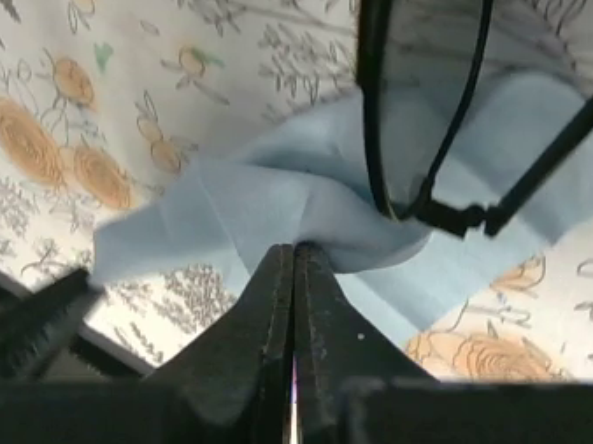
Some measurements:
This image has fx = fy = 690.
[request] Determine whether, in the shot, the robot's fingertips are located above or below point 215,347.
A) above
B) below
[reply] A) above
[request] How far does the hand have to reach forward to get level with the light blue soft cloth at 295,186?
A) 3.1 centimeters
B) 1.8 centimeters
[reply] B) 1.8 centimeters
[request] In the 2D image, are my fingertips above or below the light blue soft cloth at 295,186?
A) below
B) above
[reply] A) below
